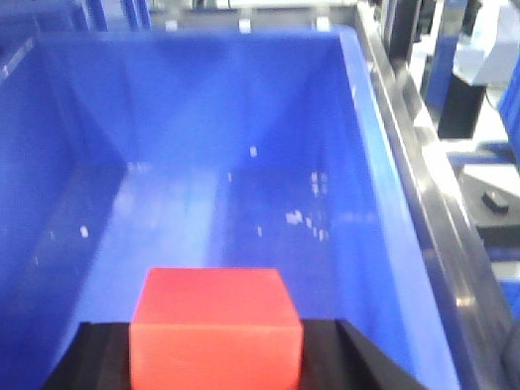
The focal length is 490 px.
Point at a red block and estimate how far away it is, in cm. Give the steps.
Location: (217, 332)
Opposite edges: (131, 369), (299, 369)
Span in pixels = 299 - 131 = 168 px
Real span: about 3.5 cm
Depth = focal length * real span / span in pixels = 490 * 3.5 / 168 = 10.2 cm
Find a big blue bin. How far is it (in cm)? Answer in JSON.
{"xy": [105, 158], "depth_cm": 63.4}
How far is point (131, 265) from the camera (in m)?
0.507
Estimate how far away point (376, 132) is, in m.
0.372
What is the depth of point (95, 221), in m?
0.559
